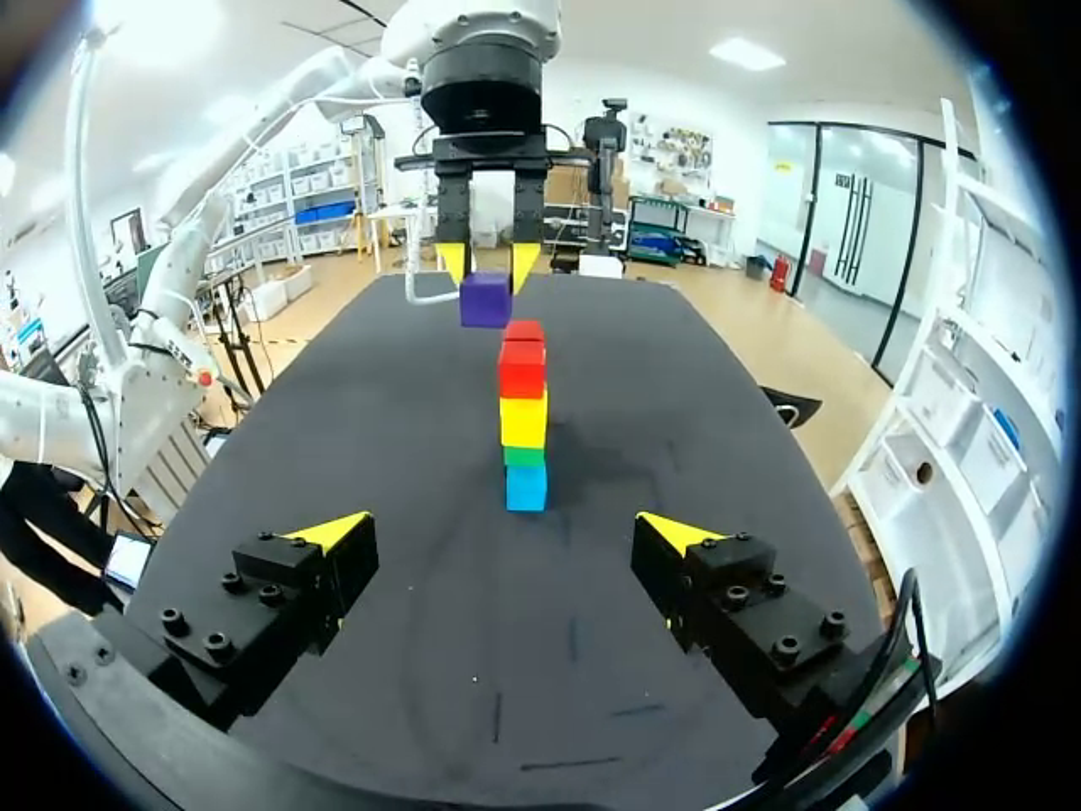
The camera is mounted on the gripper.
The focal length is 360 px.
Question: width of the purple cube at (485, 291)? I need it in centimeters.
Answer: 3.3 cm

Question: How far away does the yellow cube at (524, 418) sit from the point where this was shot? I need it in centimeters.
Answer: 24.3 cm

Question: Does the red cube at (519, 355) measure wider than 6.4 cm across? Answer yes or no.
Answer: No

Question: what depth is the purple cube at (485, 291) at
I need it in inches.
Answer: 8.7 in

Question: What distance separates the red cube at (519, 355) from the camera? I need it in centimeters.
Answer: 23.9 cm

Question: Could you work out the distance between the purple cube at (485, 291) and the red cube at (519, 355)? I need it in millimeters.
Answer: 49 mm

